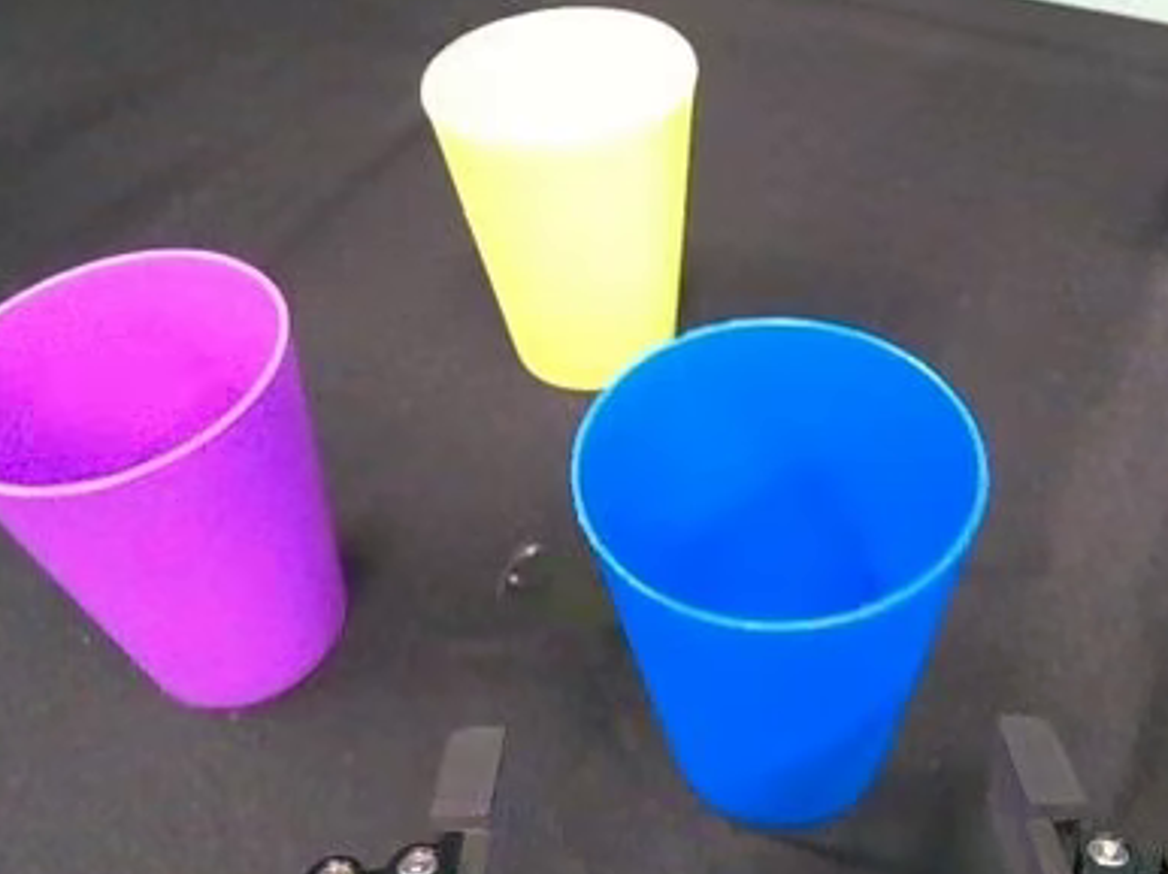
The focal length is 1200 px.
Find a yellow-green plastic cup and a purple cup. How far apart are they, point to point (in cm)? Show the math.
Yellow-green plastic cup: pixel (558, 107), depth ≈ 30.8 cm
Purple cup: pixel (122, 409), depth ≈ 24.9 cm
Difference in the image plane ≈ 11.5 cm
Depth difference = 30.8 − 24.9 = 5.9 cm
Total distance = √(difference in the image plane² + depth difference²) = √(11.5² + 5.9²) = 12.9 cm
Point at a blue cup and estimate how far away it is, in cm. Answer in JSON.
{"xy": [779, 479], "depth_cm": 22.7}
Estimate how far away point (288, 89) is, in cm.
44.5
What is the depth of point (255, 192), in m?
0.397
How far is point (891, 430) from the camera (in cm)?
20.7
